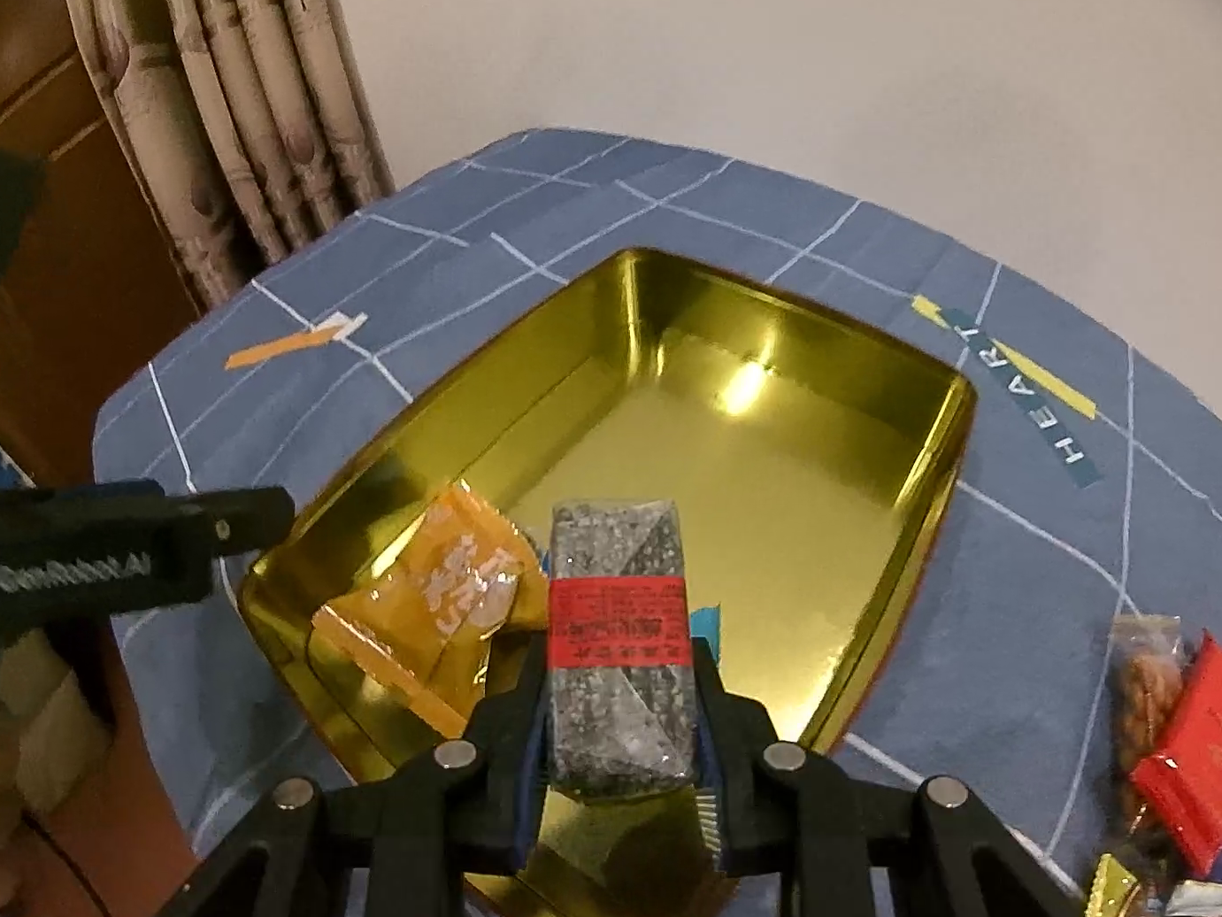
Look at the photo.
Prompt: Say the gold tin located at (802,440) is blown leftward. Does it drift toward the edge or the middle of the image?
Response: The middle

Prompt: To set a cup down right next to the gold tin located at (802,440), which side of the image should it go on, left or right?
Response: Right

